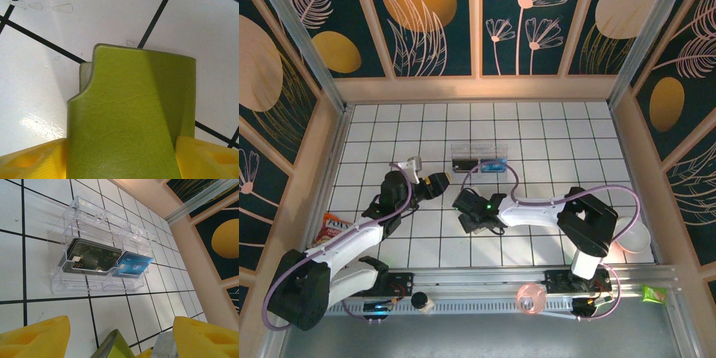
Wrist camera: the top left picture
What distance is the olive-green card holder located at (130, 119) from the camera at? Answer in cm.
9 centimeters

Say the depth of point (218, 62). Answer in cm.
11 centimeters

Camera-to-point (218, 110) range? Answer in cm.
11 centimeters

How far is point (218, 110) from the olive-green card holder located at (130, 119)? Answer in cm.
8 centimeters

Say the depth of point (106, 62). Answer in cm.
9 centimeters

